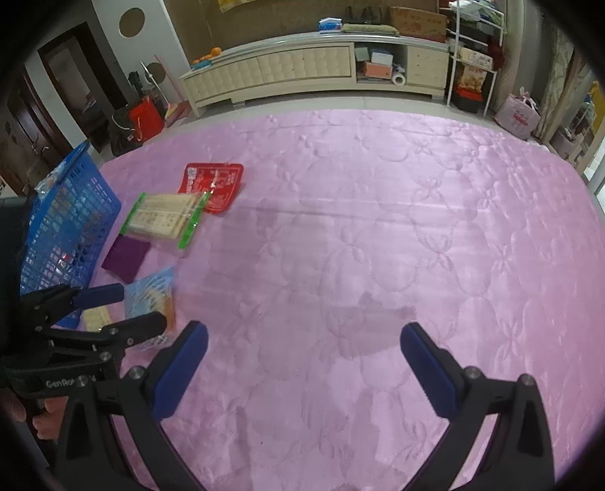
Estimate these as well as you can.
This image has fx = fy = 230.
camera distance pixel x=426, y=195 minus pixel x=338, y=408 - 68 mm
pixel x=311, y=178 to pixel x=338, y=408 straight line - 206 mm
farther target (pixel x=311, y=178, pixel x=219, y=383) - pixel x=311, y=178
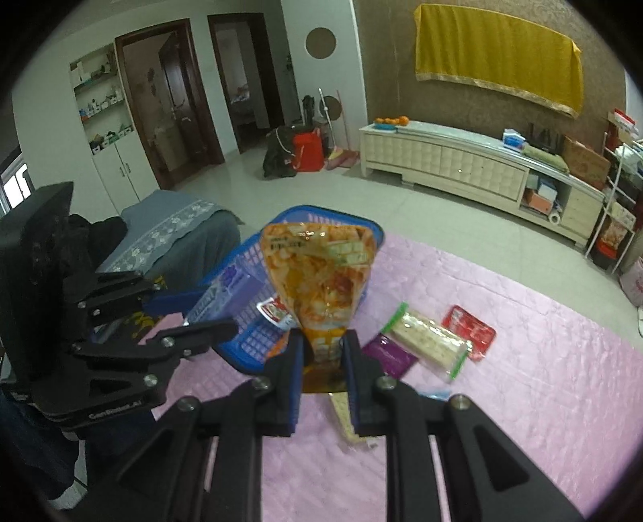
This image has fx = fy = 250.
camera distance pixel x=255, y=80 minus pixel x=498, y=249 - 1642 mm
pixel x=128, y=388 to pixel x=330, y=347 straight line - 101 mm
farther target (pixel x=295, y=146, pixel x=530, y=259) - pixel x=295, y=146
